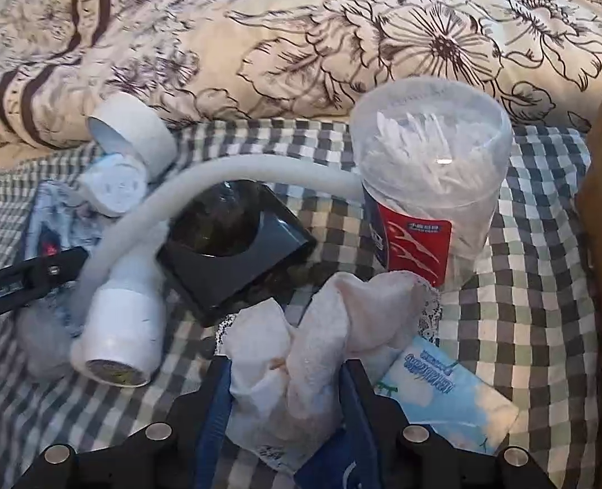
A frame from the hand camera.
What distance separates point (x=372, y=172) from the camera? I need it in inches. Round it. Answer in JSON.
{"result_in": 5}
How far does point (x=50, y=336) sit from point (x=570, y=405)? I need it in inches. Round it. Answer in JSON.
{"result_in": 10}
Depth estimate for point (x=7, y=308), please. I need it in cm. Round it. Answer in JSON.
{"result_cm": 12}
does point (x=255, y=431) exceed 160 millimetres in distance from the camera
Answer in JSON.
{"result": false}
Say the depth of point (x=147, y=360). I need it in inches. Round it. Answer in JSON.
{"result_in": 6}
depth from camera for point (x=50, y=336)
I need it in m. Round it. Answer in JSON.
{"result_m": 0.15}
